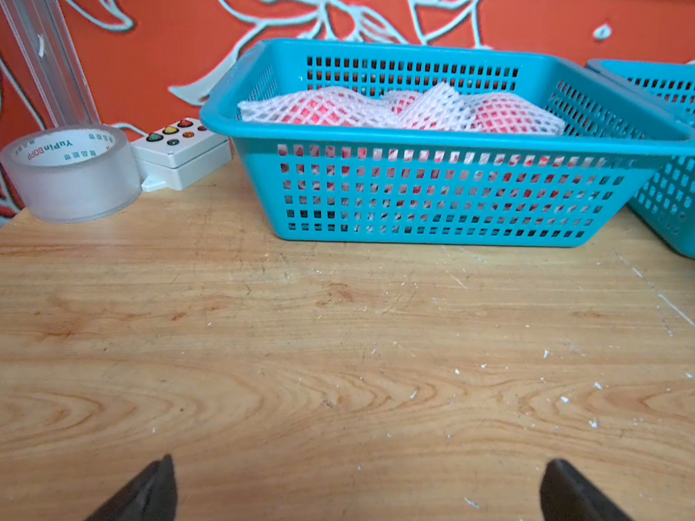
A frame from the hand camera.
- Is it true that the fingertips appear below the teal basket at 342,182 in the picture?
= yes
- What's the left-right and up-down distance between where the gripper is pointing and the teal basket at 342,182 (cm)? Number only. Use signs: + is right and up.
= -1.4, 1.9
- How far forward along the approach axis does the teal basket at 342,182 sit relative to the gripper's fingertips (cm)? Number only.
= 20.4
